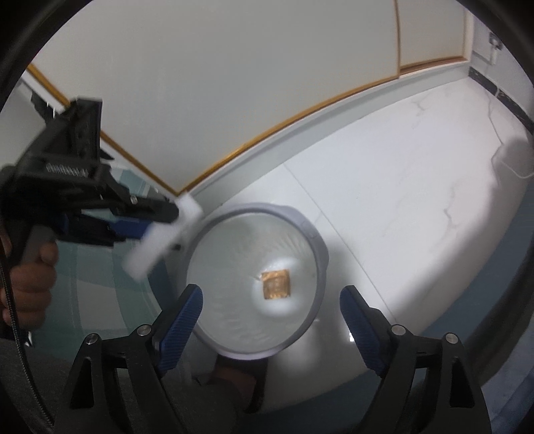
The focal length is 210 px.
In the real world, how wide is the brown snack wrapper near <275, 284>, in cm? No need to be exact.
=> 6 cm
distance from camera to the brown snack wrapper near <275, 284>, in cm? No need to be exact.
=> 44 cm
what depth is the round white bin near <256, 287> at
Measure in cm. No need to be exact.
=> 45 cm
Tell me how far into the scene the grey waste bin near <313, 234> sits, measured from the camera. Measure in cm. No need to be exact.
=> 24 cm
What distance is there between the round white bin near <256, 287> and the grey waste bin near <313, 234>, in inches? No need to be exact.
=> 10 in
